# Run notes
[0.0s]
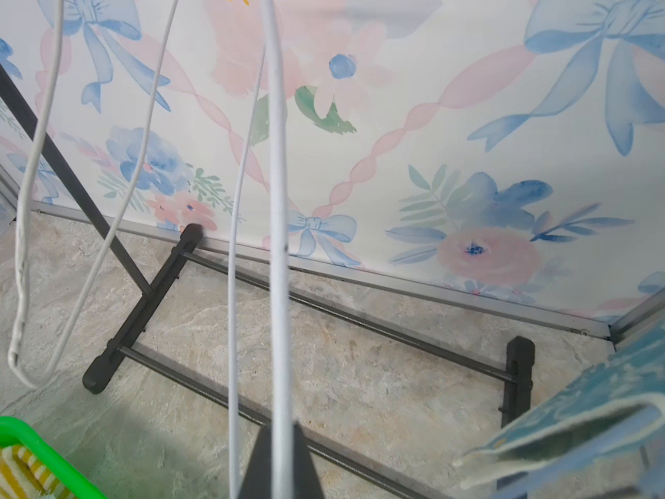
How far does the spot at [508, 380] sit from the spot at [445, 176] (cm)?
28.6 cm
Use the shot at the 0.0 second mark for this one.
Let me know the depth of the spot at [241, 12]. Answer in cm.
37.1 cm
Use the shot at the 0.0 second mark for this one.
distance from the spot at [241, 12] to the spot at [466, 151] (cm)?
30.4 cm
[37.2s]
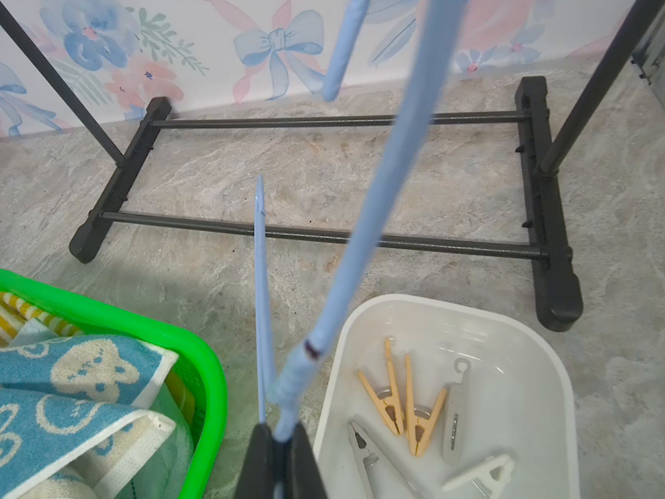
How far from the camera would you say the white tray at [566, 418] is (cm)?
26.0 cm
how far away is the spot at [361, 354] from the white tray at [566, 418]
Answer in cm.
15.5 cm
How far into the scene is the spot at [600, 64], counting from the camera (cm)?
31.6 cm
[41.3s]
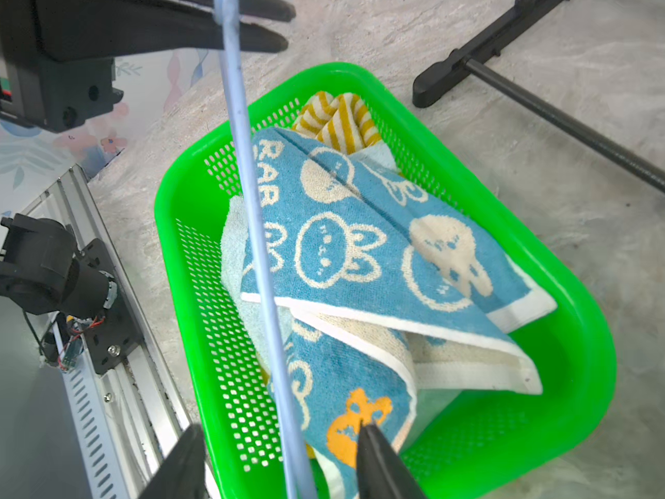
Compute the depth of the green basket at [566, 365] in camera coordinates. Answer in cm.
22.8 cm
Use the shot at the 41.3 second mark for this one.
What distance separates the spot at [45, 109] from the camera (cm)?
11.1 cm
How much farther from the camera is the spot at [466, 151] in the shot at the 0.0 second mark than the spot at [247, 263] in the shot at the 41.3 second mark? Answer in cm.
18.9 cm
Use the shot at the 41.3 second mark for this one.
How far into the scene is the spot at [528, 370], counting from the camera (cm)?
19.9 cm
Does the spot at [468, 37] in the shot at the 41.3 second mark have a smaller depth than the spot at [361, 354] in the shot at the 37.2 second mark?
no
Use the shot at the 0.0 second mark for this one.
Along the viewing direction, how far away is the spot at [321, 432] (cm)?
48.4 cm
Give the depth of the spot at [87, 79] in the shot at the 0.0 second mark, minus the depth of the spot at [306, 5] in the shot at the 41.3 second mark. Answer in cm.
-14.9 cm
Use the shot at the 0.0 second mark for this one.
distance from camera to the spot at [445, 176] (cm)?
48.4 cm
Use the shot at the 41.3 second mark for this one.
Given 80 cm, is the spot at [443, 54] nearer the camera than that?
yes
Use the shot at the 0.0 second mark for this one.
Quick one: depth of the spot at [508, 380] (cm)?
53.0 cm
